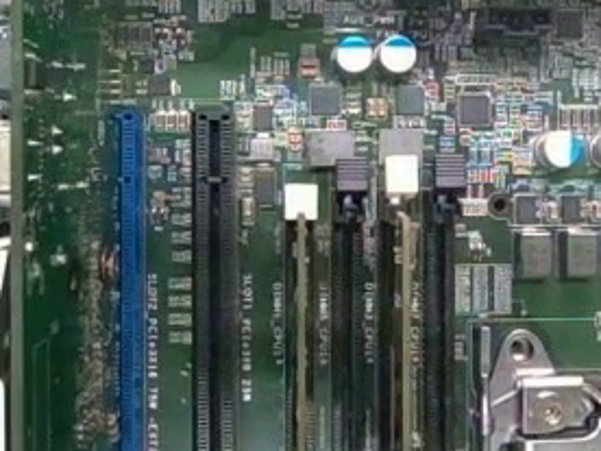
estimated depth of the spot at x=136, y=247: 189 mm
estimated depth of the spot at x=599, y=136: 187 mm
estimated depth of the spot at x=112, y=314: 176 mm
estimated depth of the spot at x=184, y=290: 193 mm
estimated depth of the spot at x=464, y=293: 194 mm
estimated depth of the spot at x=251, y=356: 194 mm
